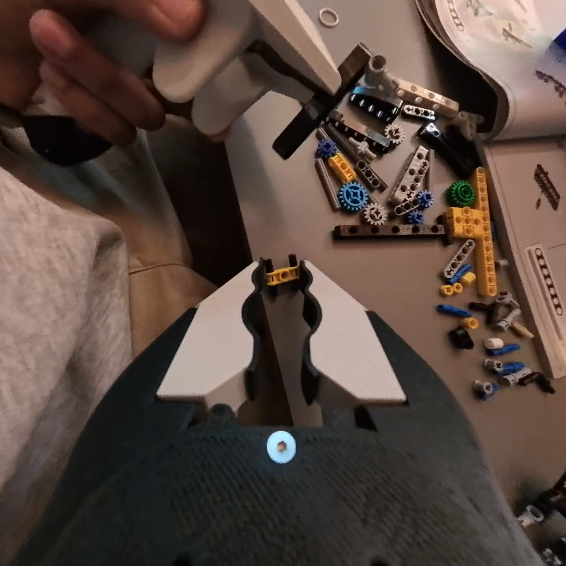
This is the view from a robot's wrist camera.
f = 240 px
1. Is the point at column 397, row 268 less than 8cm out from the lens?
No.
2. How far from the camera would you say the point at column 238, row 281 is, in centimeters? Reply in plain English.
The distance between the lens and the point at column 238, row 281 is 11.0cm.
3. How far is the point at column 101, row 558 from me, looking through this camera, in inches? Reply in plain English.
From the lens, the point at column 101, row 558 is about 1.5in away.
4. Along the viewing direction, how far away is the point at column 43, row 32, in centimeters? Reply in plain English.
Seen from the camera, the point at column 43, row 32 lies at a depth of 9.2cm.
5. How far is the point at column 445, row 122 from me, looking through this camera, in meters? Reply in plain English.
The distance between the lens and the point at column 445, row 122 is 0.201m.
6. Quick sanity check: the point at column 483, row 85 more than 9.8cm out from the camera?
Yes.
